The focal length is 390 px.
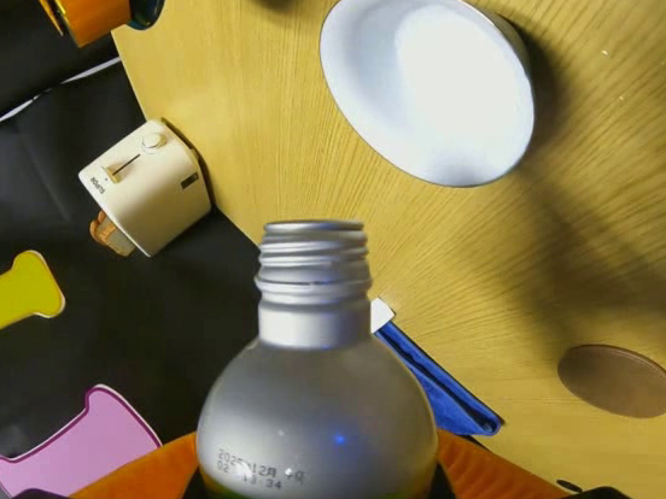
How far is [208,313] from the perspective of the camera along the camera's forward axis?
0.532 metres

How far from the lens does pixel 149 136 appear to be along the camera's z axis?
18.65 inches

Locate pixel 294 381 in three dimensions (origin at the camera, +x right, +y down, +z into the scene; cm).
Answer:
(-0.8, 3.3, 8.0)

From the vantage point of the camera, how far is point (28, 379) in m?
0.421

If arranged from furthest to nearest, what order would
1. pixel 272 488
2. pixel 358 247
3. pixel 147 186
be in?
pixel 147 186 > pixel 358 247 > pixel 272 488

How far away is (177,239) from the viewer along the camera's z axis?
1.902 feet

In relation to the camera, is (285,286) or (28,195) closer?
(285,286)

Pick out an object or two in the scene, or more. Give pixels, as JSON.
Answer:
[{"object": "brown round coaster", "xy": [617, 380]}, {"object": "white teacup", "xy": [428, 83]}, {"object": "silver water bottle", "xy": [316, 421]}]

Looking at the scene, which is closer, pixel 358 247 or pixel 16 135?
pixel 358 247

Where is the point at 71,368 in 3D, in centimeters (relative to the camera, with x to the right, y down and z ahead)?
(-38.2, 19.7, 44.8)

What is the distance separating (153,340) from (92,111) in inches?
19.02

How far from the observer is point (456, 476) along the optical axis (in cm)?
8.7

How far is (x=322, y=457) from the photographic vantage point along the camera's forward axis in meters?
0.070

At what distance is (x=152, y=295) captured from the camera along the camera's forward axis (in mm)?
532

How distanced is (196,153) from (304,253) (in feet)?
1.478

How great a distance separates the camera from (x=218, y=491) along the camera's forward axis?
0.076m

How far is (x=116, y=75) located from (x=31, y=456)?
0.765 meters

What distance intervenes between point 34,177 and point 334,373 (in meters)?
0.703
